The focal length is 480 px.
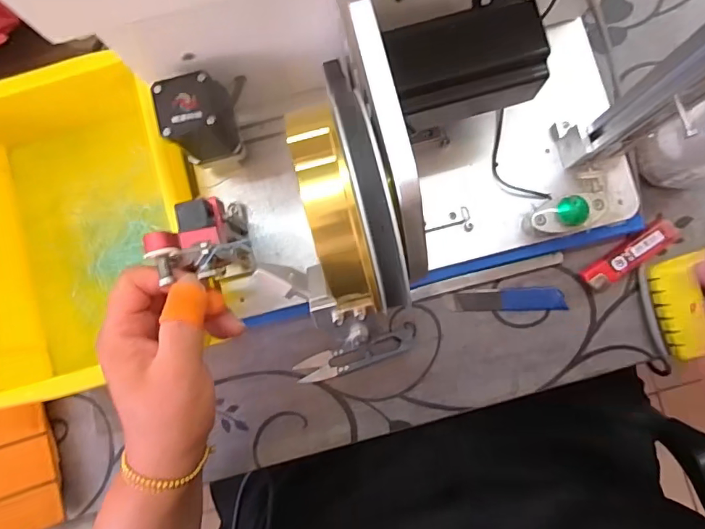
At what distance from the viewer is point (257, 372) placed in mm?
417

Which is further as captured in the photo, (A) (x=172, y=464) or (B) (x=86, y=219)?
(B) (x=86, y=219)

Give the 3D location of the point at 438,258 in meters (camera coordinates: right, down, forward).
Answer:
(0.071, -0.005, 0.392)

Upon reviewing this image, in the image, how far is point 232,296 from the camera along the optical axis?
399 millimetres

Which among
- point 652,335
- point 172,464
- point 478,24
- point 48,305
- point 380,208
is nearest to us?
point 380,208

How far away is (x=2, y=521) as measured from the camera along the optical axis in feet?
1.28

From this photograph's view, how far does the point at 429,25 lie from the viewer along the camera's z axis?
0.32 meters

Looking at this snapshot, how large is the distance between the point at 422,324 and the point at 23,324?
1.115 feet

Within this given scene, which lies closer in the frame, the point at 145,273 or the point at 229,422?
the point at 145,273

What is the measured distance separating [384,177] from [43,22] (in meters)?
0.17

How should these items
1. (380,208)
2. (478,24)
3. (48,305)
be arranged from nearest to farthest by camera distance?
(380,208), (478,24), (48,305)

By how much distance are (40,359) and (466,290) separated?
373 millimetres

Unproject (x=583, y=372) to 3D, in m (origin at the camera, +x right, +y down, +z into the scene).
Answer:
(0.196, 0.092, 0.404)

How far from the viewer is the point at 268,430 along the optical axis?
1.361 ft

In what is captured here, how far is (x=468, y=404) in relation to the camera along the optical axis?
0.40 m

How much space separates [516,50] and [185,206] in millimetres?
234

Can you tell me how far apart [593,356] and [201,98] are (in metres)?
0.37

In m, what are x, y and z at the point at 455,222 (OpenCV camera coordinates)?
(0.084, -0.034, 0.388)

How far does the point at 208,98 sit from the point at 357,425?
28.4cm

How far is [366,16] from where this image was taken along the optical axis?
0.706 feet

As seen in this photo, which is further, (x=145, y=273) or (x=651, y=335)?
(x=651, y=335)

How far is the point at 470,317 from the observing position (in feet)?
1.33

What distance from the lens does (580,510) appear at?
0.877 ft
